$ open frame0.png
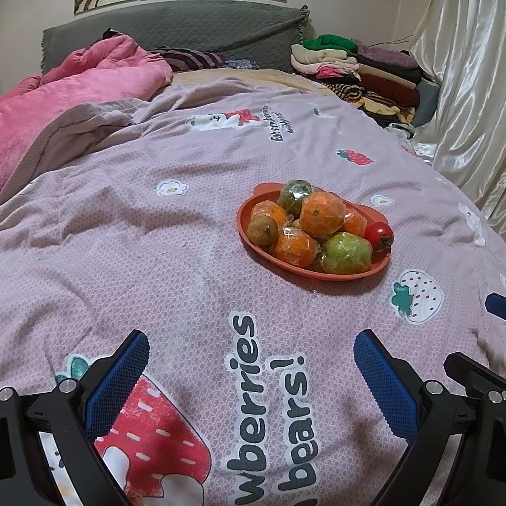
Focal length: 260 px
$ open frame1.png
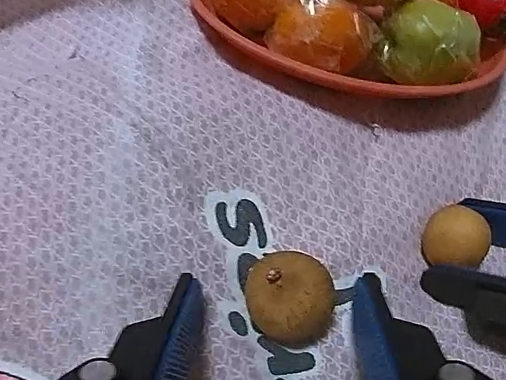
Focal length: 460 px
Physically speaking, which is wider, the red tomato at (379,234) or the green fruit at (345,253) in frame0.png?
green fruit
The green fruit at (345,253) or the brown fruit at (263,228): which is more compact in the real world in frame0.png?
brown fruit
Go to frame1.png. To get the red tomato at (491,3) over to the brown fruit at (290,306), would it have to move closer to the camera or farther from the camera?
closer
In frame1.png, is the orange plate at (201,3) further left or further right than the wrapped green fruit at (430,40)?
left
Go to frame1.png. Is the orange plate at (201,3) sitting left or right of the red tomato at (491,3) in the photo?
left
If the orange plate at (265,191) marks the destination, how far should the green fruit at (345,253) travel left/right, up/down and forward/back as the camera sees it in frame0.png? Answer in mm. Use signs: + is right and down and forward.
-60, -74, +84
